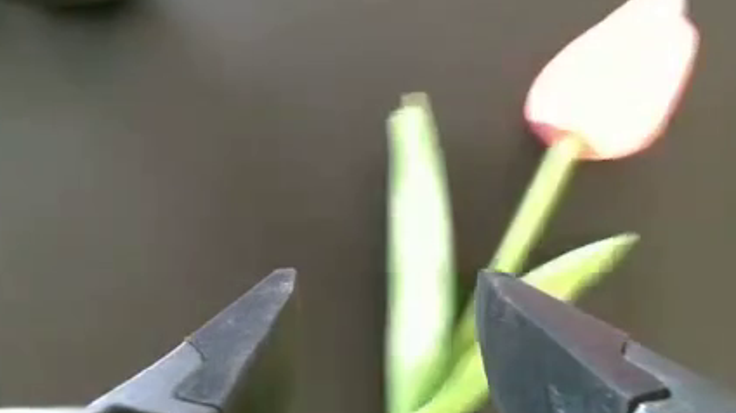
Operator: how far is the point at <224, 368> from the pink bloom near <615, 75> in real life
A. 13.6 cm
B. 6.8 cm
C. 27.5 cm
Robot: A
Operator: How far apart are the point at <66, 4> and the point at <40, 103> in real space, point to point?
A. 3.2 cm
B. 5.4 cm
Robot: A
Operator: Tell me which of the pink bloom near <615, 75> and the point at <556, 323> sits nearer to the lens.
A. the pink bloom near <615, 75>
B. the point at <556, 323>
Robot: B
Operator: How far back from the lens is the point at <66, 4>?
A. 37.2 cm
B. 7.9 cm
C. 17.2 cm
D. 3.7 cm
Robot: C
Operator: Could you check if the point at <70, 233> is closer to the camera than 10 cm?
A. No
B. Yes
Robot: A
Operator: Tell me the distance between the point at <556, 323> and the point at <471, 275>.
A. 37.9 cm
B. 75.7 cm
C. 9.5 cm
D. 18.9 cm
Robot: C
